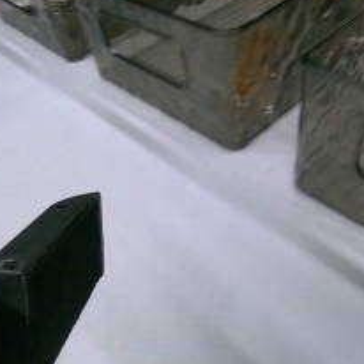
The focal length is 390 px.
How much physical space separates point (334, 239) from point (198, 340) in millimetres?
80

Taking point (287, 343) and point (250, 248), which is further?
point (250, 248)

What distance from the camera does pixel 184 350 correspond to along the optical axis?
0.517 ft

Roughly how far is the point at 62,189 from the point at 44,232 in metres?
0.161

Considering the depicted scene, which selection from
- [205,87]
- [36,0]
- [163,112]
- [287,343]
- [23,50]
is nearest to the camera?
[287,343]

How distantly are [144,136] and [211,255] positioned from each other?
102mm

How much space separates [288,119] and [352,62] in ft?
0.191

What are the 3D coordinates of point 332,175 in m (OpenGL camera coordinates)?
(0.073, 0.003, -0.181)

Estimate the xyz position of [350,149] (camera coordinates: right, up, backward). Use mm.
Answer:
(74, 14, -165)

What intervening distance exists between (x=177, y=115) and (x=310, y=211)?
11.0 centimetres

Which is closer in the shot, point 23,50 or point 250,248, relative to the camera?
point 250,248

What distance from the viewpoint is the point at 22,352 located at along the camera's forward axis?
6.8 centimetres

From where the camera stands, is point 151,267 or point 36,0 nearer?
point 151,267

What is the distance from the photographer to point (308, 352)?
149mm

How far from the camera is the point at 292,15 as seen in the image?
0.202 meters

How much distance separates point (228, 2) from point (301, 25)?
7.28 inches

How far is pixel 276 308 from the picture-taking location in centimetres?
16.3

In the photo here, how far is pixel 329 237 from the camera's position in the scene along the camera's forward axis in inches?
7.21

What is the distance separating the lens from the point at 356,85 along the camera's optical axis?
14.1 cm

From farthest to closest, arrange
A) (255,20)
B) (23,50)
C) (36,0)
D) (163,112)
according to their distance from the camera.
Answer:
1. (23,50)
2. (36,0)
3. (163,112)
4. (255,20)

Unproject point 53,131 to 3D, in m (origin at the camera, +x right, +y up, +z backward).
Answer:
(-0.088, 0.035, -0.274)

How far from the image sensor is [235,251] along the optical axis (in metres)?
0.186

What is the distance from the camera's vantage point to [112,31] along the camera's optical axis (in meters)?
0.257
